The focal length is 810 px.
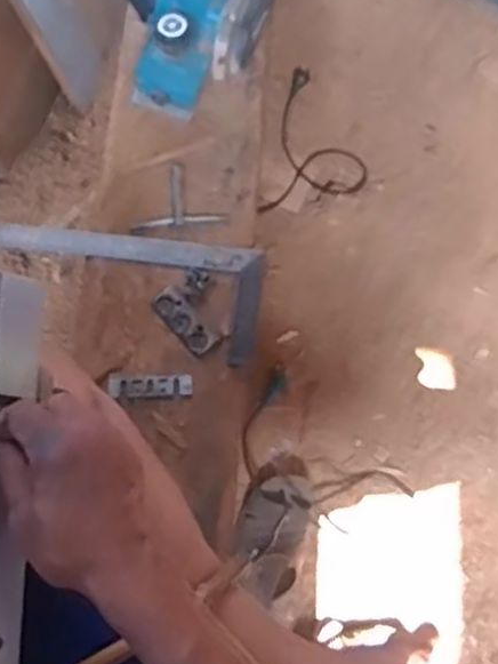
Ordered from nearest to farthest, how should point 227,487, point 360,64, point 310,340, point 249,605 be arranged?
1. point 249,605
2. point 227,487
3. point 310,340
4. point 360,64

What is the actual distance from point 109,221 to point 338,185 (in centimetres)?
81.3

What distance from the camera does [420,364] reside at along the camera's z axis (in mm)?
1480

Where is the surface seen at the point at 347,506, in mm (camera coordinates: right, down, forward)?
(169, 303, 1447)

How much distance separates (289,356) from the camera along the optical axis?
1.461m

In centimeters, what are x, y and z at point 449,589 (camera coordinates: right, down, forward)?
(32.3, 41.6, 137.0)

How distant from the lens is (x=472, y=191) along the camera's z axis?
157.8cm

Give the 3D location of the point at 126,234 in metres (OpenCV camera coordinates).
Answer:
(-0.134, -0.106, 0.859)

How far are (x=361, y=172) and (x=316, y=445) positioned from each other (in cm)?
55.0

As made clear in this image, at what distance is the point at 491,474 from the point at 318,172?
64.5 centimetres

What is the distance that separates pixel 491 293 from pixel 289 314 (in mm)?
373

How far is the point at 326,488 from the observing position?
141.3cm

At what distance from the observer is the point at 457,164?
160.2 cm

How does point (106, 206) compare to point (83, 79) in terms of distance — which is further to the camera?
point (83, 79)

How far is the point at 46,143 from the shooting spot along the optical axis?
53.73 inches

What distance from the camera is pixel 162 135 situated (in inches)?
34.83

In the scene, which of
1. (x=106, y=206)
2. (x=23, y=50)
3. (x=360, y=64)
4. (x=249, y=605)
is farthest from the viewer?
(x=360, y=64)

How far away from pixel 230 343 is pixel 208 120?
26.6cm

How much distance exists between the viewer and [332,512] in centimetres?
145.0

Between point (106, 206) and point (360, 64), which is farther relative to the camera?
point (360, 64)

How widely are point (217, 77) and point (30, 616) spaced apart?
23.99 inches

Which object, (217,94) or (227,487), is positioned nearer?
(227,487)

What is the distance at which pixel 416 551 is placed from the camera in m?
1.408
